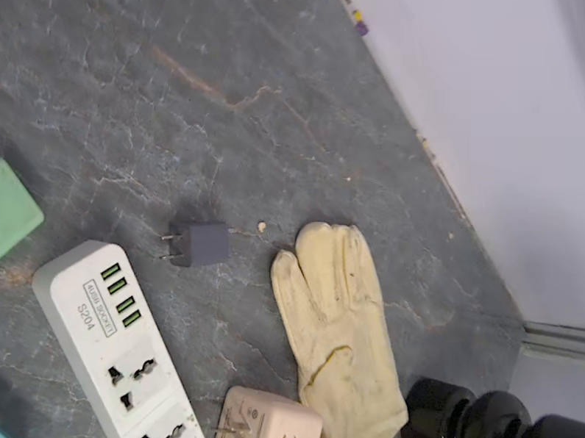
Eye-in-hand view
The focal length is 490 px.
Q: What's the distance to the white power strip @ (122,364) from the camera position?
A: Roughly 0.291 m from the viewpoint.
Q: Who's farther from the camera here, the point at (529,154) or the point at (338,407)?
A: The point at (529,154) is further away.
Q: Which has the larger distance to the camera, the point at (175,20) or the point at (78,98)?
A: The point at (175,20), I'd say.
